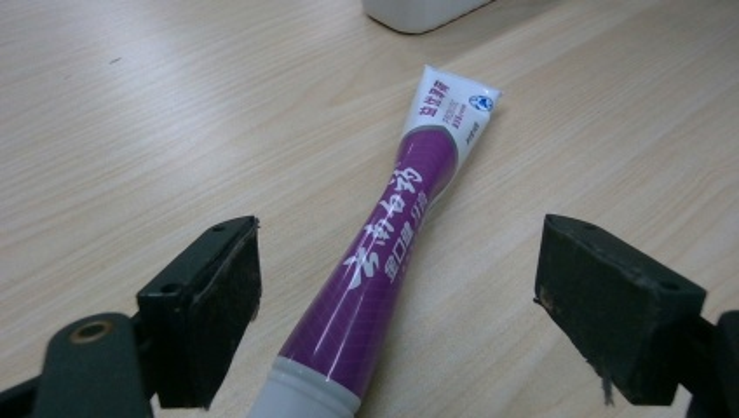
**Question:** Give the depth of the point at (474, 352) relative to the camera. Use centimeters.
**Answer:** 13.4

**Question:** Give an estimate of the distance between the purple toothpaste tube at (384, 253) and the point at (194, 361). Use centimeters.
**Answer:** 7.0

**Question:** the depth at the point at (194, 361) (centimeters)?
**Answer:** 6.6

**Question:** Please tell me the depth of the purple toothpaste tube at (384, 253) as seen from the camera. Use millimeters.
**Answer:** 124

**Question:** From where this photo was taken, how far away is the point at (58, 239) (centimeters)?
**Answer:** 17.5

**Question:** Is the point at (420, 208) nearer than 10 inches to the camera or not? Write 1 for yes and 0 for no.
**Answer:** 1

